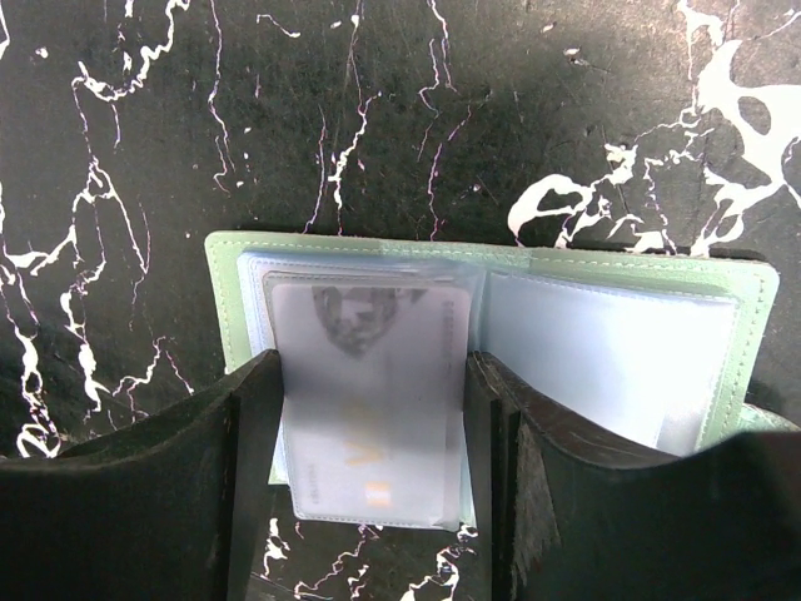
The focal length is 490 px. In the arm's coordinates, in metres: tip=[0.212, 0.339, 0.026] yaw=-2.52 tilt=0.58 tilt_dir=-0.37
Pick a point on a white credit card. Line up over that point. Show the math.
White credit card: pixel (373, 353)
Where the gripper would land: (374, 360)
Gap right in the image ≈ 0.002 m
Gap up in the image ≈ 0.007 m
Image right, in the arm's axes = (cos(yaw), sin(yaw)) = (cos(-2.52), sin(-2.52)) = (-0.813, -0.582)
Image up, in the arm's axes = (-sin(yaw), cos(yaw)) = (0.582, -0.813)
Move = gap right · image right + gap up · image up = 0.002 · (-0.813, -0.582) + 0.007 · (0.582, -0.813) = (0.002, -0.007) m
Target = tip + move = (0.212, 0.339) + (0.002, -0.007) = (0.214, 0.332) m
Distance to move = √(0.002² + (-0.007)²) = 0.007 m
Already lined up (within 0.02 m)? 0.007 < 0.02, so yes
